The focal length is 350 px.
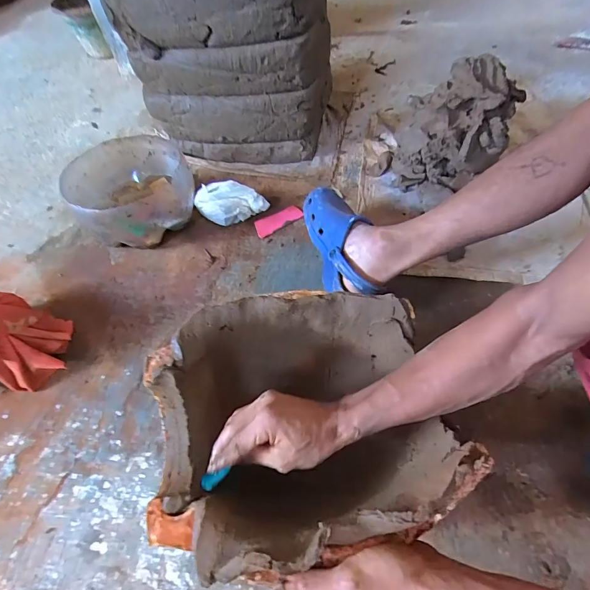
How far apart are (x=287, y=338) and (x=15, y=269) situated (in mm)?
624

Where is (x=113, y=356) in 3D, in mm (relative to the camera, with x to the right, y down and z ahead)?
(-310, 106, 606)

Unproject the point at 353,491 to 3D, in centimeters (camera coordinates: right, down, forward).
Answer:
(6.5, 21.9, 39.1)

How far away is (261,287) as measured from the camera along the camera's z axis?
671 millimetres

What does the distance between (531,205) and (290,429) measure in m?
0.446

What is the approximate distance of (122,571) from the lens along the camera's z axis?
0.435 meters

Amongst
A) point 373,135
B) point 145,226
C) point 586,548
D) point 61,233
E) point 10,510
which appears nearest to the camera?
point 586,548

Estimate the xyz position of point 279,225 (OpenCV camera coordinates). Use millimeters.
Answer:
(-32, -147, 753)

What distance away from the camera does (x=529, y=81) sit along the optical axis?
3.145 feet

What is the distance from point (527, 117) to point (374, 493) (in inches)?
38.64

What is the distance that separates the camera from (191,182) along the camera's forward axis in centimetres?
72.0

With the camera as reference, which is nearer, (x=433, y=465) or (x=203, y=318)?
(x=433, y=465)

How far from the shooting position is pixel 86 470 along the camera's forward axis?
506mm

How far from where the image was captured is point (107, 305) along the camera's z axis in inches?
26.31

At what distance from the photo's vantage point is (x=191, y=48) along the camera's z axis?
0.676m

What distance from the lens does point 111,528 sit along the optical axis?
0.463 meters

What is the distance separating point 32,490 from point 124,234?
435 mm

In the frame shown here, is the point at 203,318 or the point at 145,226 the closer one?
the point at 203,318

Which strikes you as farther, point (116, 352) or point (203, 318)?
point (116, 352)

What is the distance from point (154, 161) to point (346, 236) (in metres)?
0.517

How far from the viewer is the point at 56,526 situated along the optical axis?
0.468 meters

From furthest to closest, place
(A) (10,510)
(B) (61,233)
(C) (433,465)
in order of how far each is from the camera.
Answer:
1. (B) (61,233)
2. (A) (10,510)
3. (C) (433,465)

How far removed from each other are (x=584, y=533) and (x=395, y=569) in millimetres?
304
